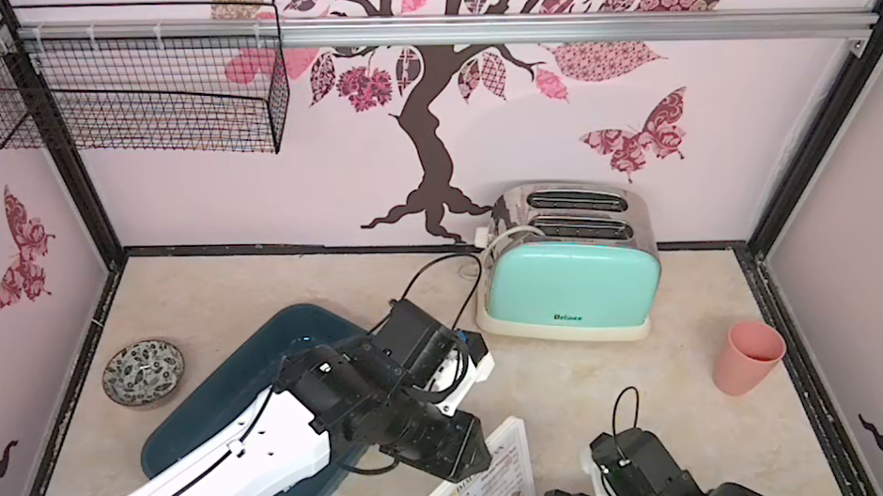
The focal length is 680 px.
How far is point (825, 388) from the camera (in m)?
1.103
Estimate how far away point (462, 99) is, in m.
1.066
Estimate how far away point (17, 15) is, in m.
0.923
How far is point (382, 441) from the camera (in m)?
0.616
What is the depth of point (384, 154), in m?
1.136
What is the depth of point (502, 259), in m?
1.007
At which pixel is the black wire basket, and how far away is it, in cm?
(85, 77), 96.4 cm
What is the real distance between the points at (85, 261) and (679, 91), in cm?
103.5
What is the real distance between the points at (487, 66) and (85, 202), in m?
0.697
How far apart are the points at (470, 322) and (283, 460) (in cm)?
66.2
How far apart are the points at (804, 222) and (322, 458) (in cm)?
103.1
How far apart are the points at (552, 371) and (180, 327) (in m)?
0.613
